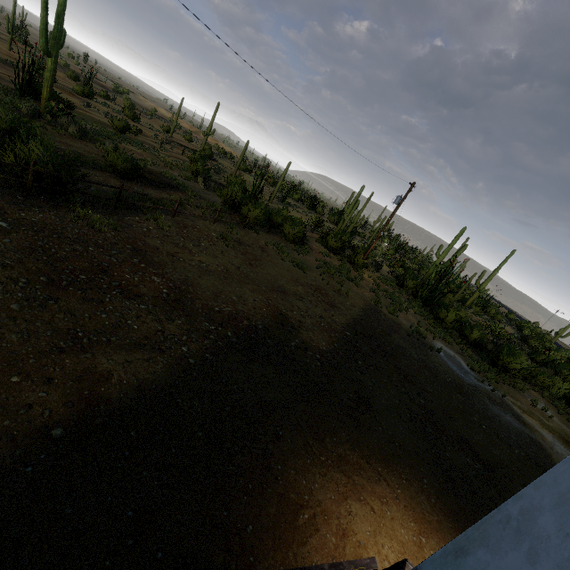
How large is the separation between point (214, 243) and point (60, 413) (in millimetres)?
9569

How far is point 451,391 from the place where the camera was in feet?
38.7

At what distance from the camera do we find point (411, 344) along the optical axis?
584 inches

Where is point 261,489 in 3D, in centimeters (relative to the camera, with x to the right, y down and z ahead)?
(-35, 300, 419)

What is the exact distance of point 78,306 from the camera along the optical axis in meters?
5.50

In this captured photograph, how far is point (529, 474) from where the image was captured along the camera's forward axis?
905 centimetres

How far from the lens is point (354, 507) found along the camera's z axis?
4664 mm

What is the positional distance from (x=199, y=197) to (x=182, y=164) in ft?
47.4

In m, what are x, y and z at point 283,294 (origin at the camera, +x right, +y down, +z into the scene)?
(-0.05, 0.38, 11.49)

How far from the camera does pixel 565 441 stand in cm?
1395

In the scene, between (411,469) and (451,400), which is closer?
(411,469)

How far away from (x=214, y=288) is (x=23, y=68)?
27275mm

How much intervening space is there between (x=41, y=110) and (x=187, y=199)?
1478 centimetres

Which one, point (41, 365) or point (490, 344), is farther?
point (490, 344)

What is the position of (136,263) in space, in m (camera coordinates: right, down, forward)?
(-4.16, -0.61, 7.99)

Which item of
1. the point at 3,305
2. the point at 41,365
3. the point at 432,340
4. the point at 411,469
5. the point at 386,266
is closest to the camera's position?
the point at 41,365

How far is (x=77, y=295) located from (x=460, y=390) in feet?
47.1

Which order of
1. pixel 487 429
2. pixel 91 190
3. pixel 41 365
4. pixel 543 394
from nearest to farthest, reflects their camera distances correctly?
pixel 41 365 < pixel 487 429 < pixel 91 190 < pixel 543 394

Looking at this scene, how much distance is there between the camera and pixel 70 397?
3939 mm

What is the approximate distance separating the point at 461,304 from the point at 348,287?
35.5 m

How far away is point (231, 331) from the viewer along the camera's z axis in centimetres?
720

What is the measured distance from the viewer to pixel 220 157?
68062mm

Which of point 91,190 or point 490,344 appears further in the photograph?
point 490,344
